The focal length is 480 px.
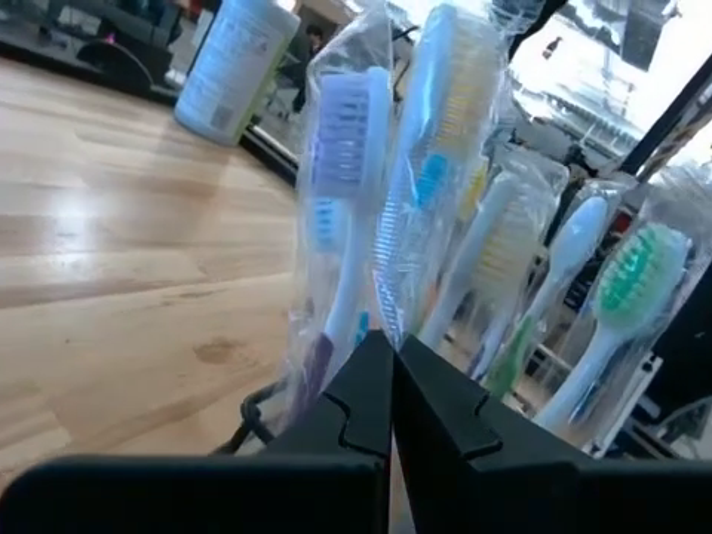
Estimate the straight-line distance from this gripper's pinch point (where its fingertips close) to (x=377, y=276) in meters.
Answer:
0.019

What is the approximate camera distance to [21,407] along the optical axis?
205 millimetres

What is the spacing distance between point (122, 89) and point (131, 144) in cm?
20.9

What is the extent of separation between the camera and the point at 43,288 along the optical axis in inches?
10.65

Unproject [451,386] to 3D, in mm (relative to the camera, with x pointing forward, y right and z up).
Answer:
(76, 15, -19)

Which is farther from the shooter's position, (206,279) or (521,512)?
(206,279)

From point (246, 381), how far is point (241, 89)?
1.720ft

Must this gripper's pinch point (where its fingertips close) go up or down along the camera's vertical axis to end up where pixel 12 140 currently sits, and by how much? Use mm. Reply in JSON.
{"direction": "up", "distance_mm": 126}

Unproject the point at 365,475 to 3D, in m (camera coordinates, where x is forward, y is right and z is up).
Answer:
(0.035, 0.001, -0.015)

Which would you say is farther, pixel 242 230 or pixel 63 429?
pixel 242 230

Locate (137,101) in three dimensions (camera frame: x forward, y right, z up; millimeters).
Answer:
(674, -312, 236)

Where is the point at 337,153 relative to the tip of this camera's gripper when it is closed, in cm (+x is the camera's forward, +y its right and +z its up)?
(0.2, -1.1, 4.6)

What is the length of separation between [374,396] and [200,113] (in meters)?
0.715

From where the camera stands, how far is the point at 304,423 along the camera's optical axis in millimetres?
63

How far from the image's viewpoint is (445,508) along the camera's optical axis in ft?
0.213

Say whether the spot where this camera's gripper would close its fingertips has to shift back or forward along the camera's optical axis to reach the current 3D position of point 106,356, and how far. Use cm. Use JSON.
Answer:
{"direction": "forward", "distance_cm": 14.6}

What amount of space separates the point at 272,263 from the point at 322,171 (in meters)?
0.368

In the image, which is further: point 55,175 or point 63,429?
point 55,175

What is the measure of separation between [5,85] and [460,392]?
1.899ft

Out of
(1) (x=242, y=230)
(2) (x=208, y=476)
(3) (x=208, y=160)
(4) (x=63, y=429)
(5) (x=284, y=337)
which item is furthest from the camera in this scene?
(3) (x=208, y=160)

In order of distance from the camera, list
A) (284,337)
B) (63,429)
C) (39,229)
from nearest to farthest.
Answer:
(63,429) < (39,229) < (284,337)

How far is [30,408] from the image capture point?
0.677 feet

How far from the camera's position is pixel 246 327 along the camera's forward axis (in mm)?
356

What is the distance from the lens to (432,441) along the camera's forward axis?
0.070 m

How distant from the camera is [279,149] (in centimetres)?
84.7

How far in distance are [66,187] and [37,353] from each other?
194 millimetres

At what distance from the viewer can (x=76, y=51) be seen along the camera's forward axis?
651mm
